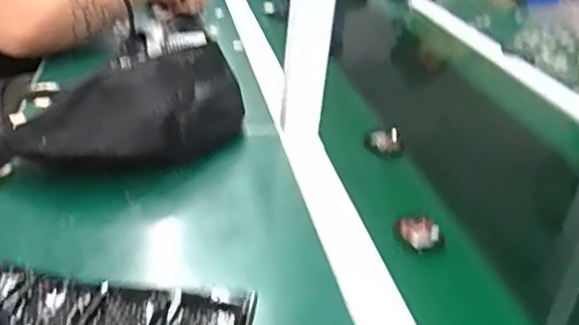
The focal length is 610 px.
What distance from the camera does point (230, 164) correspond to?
0.650m

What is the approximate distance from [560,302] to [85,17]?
31.81 inches

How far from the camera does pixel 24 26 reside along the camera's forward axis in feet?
2.737

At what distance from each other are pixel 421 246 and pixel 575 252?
1.484 ft

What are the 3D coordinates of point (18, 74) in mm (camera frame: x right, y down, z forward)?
(-425, -137, 957)

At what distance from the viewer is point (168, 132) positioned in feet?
1.985

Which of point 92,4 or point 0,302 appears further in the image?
point 92,4

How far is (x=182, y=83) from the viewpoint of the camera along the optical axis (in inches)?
25.34

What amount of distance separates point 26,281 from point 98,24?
513 mm

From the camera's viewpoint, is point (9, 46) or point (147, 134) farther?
point (9, 46)

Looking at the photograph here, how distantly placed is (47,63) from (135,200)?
395mm

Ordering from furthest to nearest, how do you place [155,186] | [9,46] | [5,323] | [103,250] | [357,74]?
[357,74]
[9,46]
[155,186]
[103,250]
[5,323]

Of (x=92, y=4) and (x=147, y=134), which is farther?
(x=92, y=4)

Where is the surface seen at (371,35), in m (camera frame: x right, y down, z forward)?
(0.311, -0.483, 2.317)

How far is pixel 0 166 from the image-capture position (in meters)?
0.574

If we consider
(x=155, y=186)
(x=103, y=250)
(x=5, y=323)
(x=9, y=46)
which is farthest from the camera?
(x=9, y=46)

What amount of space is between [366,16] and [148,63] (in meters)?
1.795

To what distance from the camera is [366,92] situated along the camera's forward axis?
2469 millimetres

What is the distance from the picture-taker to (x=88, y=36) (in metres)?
0.869

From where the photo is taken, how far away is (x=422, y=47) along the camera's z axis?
2285 mm

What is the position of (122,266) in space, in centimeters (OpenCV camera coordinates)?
(-14.5, 9.0, 53.0)

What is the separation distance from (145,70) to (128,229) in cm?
18.0

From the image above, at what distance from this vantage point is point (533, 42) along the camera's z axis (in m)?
1.227
